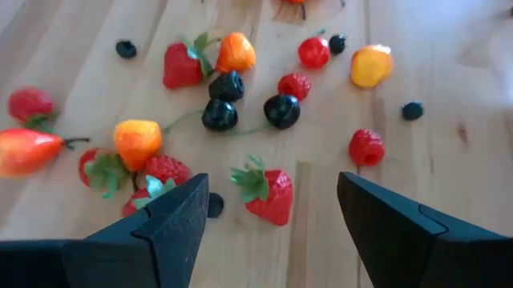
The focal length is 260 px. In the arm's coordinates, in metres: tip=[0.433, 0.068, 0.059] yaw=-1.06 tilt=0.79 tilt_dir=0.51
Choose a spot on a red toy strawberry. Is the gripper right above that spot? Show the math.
Red toy strawberry: pixel (264, 184)
Spot straight below the gripper: (273, 208)
Gap right in the picture ≈ -0.005 m
Gap up in the picture ≈ 0.012 m
Picture right, in the arm's axes = (cos(yaw), sin(yaw)) = (cos(-1.06), sin(-1.06)) = (0.489, -0.872)
Picture up, in the arm's axes = (-sin(yaw), cos(yaw)) = (0.872, 0.489)
Move = gap right × picture right + gap up × picture up = -0.005 × (0.489, -0.872) + 0.012 × (0.872, 0.489) = (0.008, 0.010) m
New position = tip + move = (0.433, 0.068) + (0.008, 0.010) = (0.441, 0.078) m
Distance to move = √(0.008² + 0.010²) = 0.013 m
Lined up (within 0.02 m)? 0.013 < 0.02, so yes
